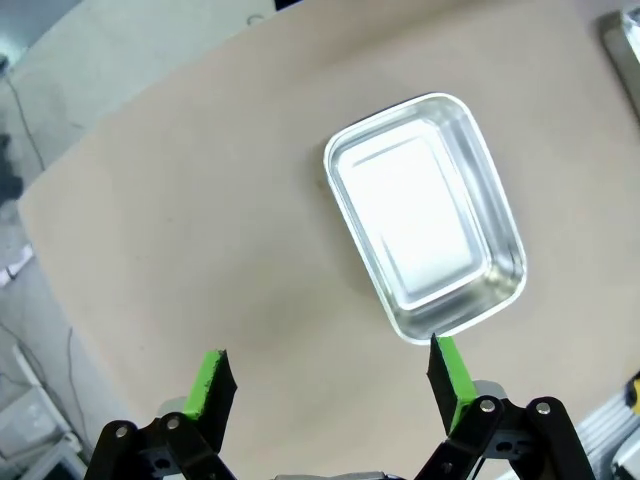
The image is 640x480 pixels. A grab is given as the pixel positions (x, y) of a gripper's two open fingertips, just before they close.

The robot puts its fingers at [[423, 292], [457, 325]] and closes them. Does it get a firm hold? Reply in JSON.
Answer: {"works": false, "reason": "off_balance"}

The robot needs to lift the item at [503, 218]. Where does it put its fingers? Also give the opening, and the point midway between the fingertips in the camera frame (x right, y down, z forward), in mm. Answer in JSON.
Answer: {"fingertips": [[327, 242], [383, 238]], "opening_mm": 48, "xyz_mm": [30, -4, 307]}

